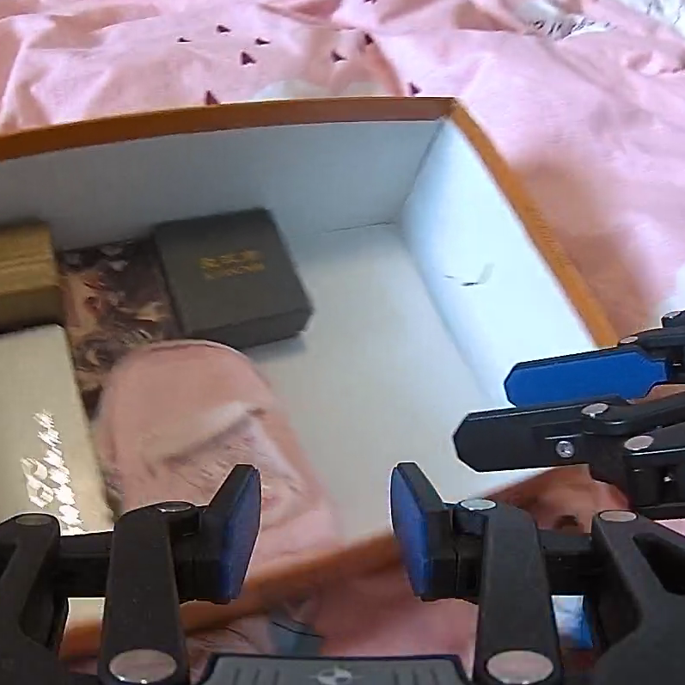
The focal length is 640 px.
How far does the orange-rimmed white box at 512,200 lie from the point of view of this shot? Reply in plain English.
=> Looks like 32.9 cm.
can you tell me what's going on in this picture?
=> a gripper with blue-padded fingers is over an open white-lined box with an orange rim, which sits on pink bedding and holds a few smaller boxes and a soft-looking pink item.
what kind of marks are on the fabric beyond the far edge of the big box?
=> small dark triangles
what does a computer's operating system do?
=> it manages the hardware and lets other programs run.
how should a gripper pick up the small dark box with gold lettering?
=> grip it gently by opposite sides
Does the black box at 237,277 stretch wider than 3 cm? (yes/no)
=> yes
